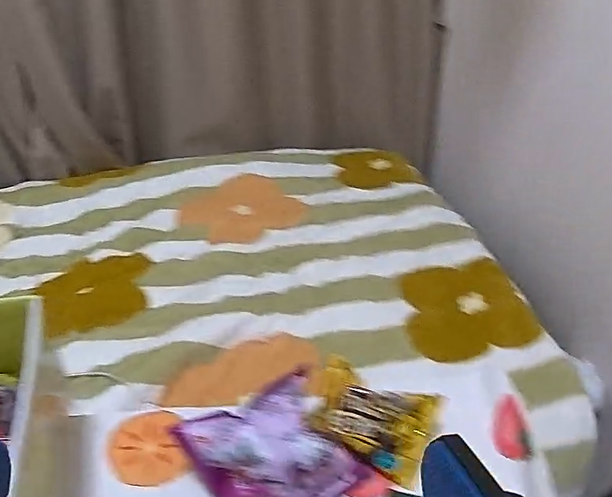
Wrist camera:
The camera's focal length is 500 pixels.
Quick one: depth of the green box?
The camera is 10.2 in from the green box.

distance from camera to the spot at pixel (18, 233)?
Depth: 36.0 in.

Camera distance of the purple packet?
About 12.0 in.

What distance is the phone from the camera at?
This photo doesn't show any phone.

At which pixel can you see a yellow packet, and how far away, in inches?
(379, 415), 14.8 in

